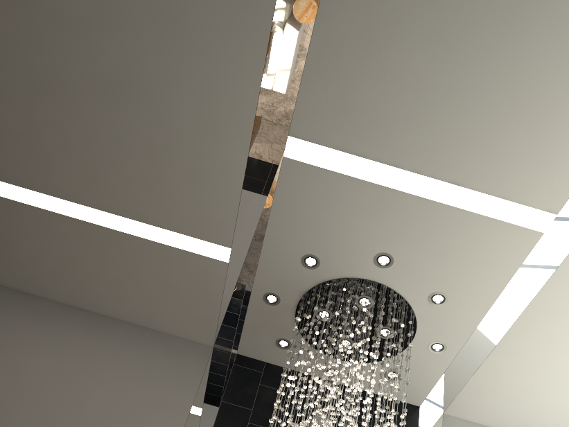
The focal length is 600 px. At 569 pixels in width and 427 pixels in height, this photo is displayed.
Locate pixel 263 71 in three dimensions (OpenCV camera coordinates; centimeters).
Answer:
(-16, -105, 499)

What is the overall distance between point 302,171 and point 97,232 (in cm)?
236

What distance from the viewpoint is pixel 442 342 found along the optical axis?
632 centimetres

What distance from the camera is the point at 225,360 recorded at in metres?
6.99

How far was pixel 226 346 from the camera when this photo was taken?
278 inches

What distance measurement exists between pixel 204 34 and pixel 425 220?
93.0 inches

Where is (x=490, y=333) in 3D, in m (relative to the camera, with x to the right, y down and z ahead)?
(2.12, 1.22, 6.11)

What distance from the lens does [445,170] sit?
5164 mm

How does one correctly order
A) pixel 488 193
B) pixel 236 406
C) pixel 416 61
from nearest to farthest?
pixel 416 61, pixel 488 193, pixel 236 406

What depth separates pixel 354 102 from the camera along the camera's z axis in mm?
4990

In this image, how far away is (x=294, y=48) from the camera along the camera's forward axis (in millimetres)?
4844

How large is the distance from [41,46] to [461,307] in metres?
4.42

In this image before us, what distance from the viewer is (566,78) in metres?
4.59

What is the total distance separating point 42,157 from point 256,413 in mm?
3433

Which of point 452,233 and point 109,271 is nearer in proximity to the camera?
point 452,233

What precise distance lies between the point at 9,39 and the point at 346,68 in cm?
274

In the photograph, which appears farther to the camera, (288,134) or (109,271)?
(109,271)

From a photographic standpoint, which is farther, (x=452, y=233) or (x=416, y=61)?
(x=452, y=233)

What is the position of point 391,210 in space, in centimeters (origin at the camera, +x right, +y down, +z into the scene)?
(94, -2, 549)

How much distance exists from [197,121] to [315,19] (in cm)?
129

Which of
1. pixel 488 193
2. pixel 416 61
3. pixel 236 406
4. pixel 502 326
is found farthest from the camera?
pixel 236 406

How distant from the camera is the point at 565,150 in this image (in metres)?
4.88

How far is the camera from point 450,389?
6740mm
